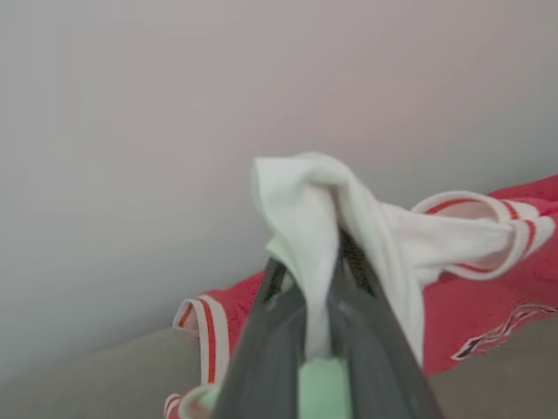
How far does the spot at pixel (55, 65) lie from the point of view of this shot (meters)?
about 0.292 meters
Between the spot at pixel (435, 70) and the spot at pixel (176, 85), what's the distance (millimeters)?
about 196 millimeters
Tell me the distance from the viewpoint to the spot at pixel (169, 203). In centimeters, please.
about 38.7 centimeters
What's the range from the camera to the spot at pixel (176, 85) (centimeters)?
about 31.4 centimeters
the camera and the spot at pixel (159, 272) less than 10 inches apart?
no
